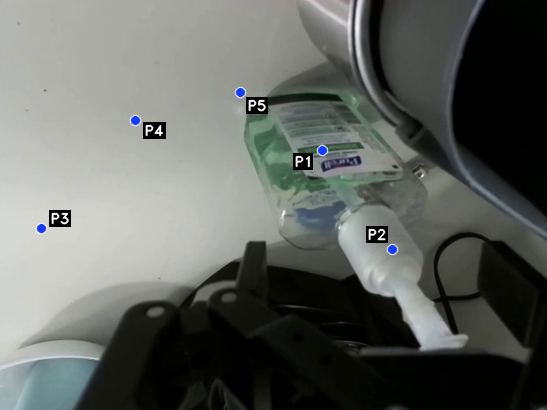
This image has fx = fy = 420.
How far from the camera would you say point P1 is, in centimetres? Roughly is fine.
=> About 20 cm from the camera.
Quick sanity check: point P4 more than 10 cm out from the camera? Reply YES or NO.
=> YES.
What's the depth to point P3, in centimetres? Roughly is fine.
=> I'd estimate 27 cm.
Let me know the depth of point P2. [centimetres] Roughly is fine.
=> Around 16 cm.
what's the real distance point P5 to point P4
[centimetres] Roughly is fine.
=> Approximately 6 cm.
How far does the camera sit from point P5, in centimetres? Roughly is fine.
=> Somewhere near 25 cm.
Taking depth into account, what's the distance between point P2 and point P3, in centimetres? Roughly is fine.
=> About 22 cm, straight-line.
